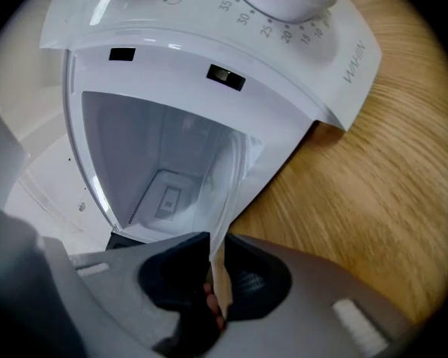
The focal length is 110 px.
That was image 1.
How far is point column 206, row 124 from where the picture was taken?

Somewhere near 11.8 inches.

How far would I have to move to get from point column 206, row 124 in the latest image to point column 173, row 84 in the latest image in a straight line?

My estimate is 10.1 inches.

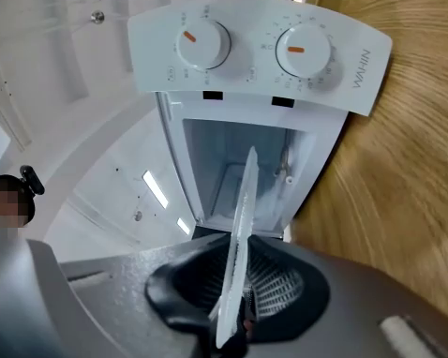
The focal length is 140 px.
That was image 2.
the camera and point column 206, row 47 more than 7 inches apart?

No.

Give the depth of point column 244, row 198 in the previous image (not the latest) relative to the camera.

Approximately 5.5 inches.

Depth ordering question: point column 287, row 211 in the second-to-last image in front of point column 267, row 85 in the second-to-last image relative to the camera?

No.

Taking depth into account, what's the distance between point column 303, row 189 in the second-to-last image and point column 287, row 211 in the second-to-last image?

The distance is about 1.1 inches.

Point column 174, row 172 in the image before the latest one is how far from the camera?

The depth is 16.2 inches.

